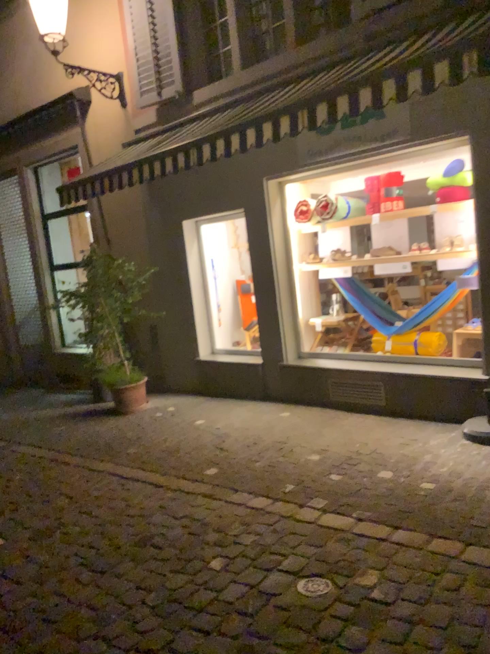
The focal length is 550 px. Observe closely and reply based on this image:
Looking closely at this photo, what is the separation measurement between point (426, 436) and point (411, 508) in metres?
1.16

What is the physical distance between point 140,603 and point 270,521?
0.98 m

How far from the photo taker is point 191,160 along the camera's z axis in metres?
4.80

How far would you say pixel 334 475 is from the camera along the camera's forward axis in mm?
3934

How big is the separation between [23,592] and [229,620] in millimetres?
1219

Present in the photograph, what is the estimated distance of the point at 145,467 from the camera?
4648 millimetres

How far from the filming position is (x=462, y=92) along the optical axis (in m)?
4.25

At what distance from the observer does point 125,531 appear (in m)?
3.53

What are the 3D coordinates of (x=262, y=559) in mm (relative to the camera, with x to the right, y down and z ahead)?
(104, 1302, 2977)

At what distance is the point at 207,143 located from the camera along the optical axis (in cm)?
460

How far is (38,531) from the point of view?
3.71 metres

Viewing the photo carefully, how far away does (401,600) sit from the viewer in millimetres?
2502

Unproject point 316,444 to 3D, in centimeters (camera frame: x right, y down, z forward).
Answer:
(61, 104, 456)

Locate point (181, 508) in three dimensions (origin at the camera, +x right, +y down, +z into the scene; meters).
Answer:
(-0.43, 1.30, 3.76)

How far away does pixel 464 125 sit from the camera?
14.3 feet

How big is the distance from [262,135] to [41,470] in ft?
11.4

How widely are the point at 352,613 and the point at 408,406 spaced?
276 cm
